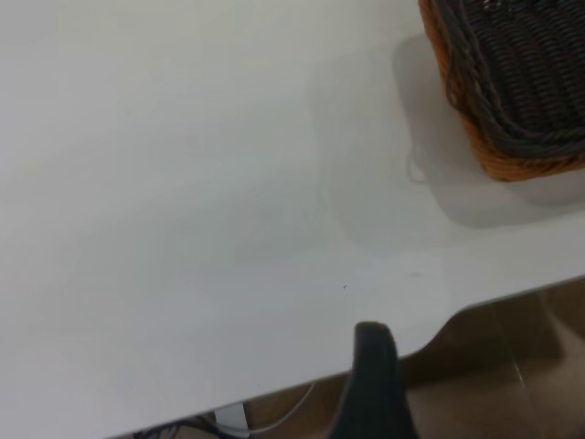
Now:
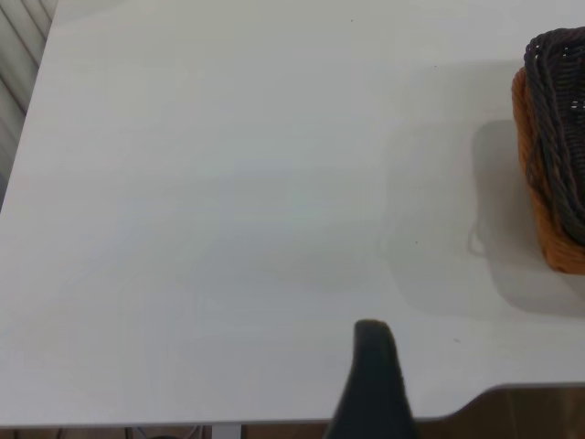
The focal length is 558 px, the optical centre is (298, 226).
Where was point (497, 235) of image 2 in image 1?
[434, 157]
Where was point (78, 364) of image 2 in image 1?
[40, 392]
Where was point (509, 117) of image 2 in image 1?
[421, 32]
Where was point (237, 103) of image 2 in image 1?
[138, 76]
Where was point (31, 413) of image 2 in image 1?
out of view
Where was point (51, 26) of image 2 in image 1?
out of view
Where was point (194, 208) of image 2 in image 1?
[120, 202]
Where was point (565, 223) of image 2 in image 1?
[495, 139]
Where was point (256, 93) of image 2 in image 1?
[156, 61]
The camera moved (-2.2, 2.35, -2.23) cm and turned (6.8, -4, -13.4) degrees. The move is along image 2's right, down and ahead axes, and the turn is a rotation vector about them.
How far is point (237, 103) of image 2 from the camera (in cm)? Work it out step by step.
Match in image 1: (138, 76)
Lens distortion: small
With the camera's turn undone = (138, 76) rotated by (-6.8, 4, 13.4) degrees = (213, 119)
Shift in x = 213 - 237 = -24 px
Pixels from centre = 213 - 298 = -85 px
Depth = (focal length * move right - pixels from centre * move ahead) / shift = (558 * (-2.2) - (-85) * (-2.23)) / (-24) = (-1227.6 - 189.55) / (-24) = -1417.15 / (-24) = 59.0 cm
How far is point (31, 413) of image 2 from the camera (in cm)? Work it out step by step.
Match in image 1: out of view, so can't triangulate
Depth: about 45.7 cm
